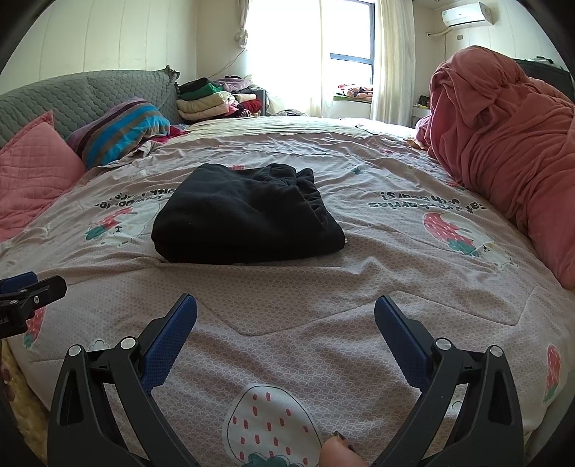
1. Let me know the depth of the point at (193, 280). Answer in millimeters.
About 200 mm
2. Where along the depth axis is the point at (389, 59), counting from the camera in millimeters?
About 1916 mm
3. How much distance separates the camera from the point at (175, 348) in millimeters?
About 80 mm
